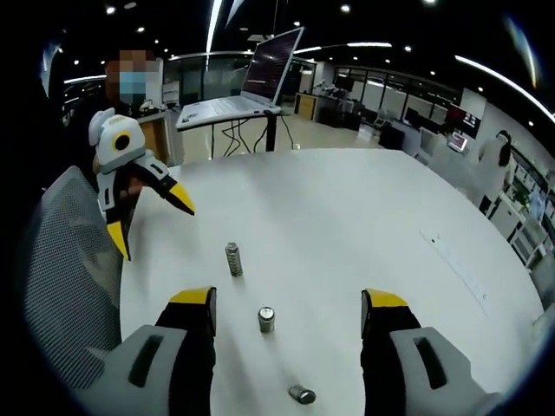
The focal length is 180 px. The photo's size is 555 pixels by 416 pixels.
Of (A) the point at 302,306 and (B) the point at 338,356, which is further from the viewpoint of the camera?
(A) the point at 302,306

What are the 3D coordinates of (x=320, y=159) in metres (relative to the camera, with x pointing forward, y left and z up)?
(0.567, -0.117, 0.167)

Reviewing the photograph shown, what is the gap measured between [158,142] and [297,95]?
443.4 centimetres

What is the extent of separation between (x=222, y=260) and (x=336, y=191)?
0.301m

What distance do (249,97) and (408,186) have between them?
0.617 m

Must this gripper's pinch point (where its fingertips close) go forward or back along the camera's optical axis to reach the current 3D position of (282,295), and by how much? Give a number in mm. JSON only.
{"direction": "forward", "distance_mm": 88}

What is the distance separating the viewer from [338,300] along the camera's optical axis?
0.698 ft

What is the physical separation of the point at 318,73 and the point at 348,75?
987 mm

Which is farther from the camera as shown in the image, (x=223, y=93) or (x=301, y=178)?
(x=223, y=93)

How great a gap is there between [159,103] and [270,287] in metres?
6.293

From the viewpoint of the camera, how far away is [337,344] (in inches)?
6.49

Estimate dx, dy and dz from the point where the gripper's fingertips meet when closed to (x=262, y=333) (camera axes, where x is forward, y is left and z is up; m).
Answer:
(0.047, 0.029, -0.076)

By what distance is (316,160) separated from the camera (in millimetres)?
549

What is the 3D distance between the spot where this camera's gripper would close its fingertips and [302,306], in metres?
0.099

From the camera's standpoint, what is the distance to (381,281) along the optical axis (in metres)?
0.237

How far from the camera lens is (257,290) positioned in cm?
21.6

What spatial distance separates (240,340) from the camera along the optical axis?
16.2cm

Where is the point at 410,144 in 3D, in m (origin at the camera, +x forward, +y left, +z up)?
(3.382, -2.992, 1.579)

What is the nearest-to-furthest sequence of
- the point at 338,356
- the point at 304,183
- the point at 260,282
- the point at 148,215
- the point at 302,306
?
the point at 338,356
the point at 302,306
the point at 260,282
the point at 148,215
the point at 304,183

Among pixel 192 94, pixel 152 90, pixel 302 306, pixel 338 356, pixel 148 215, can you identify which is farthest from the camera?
pixel 192 94

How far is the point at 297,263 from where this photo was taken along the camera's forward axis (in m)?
0.255

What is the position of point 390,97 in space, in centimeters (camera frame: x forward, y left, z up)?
(387.0, -306.1, 326.5)

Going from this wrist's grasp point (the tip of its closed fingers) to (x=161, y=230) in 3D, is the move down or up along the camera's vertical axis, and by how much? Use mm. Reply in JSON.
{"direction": "up", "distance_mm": 28}

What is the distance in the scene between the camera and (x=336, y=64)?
461.5 centimetres

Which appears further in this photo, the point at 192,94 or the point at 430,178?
the point at 192,94

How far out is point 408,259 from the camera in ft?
0.888

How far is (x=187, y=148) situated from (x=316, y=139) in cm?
227.7
